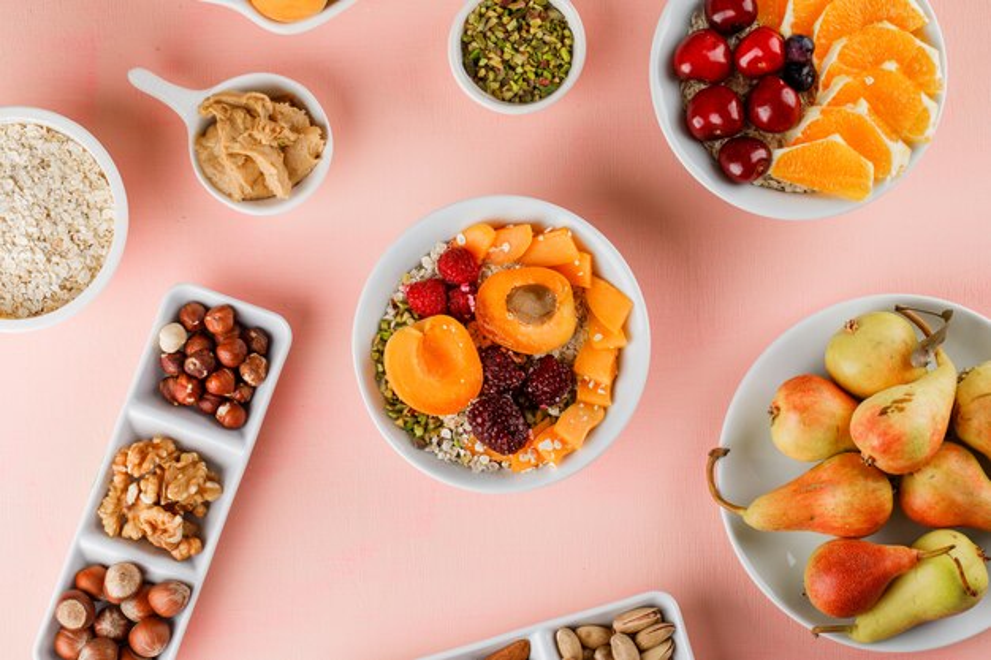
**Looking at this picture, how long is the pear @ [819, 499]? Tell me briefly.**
3.2 inches end to end.

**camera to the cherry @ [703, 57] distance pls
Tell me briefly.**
It's roughly 28.1 inches from the lens.

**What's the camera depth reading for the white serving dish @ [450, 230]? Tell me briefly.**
Roughly 29.1 inches from the viewpoint.

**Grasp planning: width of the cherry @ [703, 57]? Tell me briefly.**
It measures about 1.0 inches.

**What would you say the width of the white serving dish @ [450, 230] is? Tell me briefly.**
5.6 inches

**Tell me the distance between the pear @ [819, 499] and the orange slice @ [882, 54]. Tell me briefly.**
8.1 inches

